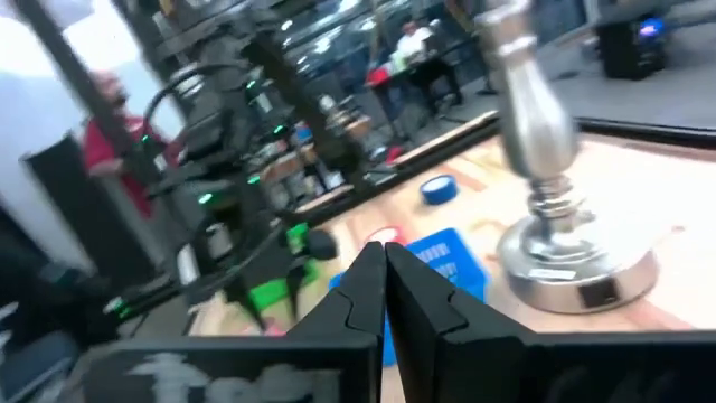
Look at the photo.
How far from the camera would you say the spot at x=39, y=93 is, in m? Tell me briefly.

Roughly 2.91 m.

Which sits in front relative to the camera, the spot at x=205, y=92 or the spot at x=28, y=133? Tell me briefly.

The spot at x=205, y=92 is the nearer one.

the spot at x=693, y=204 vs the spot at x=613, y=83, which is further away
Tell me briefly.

The spot at x=613, y=83 is farther.

